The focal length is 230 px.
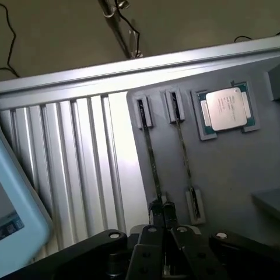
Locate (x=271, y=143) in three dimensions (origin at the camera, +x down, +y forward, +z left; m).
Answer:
(0.004, 0.250, -0.146)

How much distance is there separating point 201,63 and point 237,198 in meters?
0.162

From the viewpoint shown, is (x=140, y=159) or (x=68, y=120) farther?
(x=68, y=120)

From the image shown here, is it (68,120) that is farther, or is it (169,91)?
(68,120)

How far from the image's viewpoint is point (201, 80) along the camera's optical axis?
0.259 m

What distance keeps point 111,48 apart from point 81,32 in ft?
0.567

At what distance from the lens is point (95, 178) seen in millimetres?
281

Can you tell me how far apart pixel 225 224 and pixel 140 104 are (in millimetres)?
164

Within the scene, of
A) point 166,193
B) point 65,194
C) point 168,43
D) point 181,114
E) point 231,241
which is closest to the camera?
point 231,241

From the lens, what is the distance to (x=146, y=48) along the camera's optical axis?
1.140 m

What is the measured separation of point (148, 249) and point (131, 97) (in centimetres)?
20.5

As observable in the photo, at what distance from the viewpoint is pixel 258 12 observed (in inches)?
43.24

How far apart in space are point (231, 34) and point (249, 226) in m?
1.101

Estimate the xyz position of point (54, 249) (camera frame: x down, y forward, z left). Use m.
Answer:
(0.137, 0.283, 0.107)

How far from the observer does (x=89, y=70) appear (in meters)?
0.280

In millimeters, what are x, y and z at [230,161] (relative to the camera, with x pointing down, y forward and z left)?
(24, 254, -100)

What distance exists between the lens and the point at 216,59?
0.883 ft

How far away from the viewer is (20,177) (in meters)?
0.253

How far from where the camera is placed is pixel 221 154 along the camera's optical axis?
25.5 cm

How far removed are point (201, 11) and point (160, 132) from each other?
43.21 inches

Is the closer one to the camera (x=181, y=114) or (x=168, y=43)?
(x=181, y=114)

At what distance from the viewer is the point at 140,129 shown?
0.264 metres

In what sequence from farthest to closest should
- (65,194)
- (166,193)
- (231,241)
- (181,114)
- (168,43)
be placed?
(168,43) > (65,194) > (166,193) > (181,114) > (231,241)
